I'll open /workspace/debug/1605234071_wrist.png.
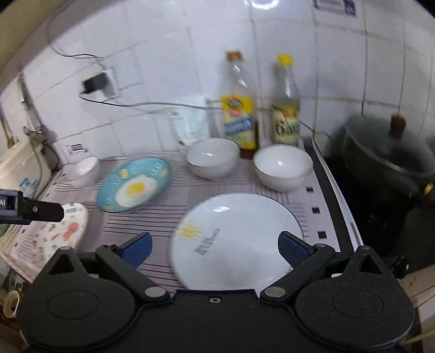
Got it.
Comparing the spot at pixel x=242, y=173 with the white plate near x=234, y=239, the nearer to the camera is the white plate near x=234, y=239.
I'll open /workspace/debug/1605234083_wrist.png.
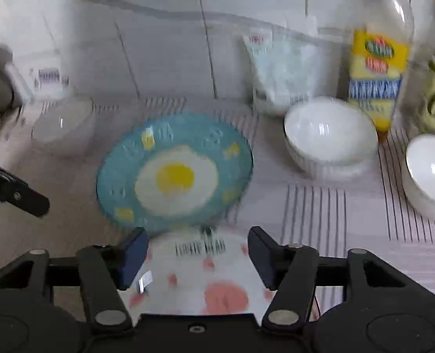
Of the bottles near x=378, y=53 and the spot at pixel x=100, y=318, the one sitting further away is the bottles near x=378, y=53.
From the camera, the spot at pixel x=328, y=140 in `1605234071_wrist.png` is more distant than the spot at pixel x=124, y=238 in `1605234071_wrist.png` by 147 millimeters.
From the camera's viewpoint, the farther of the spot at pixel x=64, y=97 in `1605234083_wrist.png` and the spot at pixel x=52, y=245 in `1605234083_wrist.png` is the spot at pixel x=64, y=97 in `1605234083_wrist.png`.
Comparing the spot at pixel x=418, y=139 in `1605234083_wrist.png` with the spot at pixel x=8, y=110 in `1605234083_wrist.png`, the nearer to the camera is the spot at pixel x=418, y=139 in `1605234083_wrist.png`.
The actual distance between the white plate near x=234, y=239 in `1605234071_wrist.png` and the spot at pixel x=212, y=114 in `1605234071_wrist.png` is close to 331 millimeters.
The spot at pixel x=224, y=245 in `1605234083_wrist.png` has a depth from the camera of 265 millimeters.
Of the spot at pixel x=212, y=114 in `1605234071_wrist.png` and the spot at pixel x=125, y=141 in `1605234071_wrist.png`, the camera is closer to the spot at pixel x=212, y=114 in `1605234071_wrist.png`.
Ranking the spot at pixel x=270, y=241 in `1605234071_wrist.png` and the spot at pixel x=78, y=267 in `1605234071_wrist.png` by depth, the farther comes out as the spot at pixel x=270, y=241 in `1605234071_wrist.png`.
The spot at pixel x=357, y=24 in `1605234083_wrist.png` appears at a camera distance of 329 millimeters.
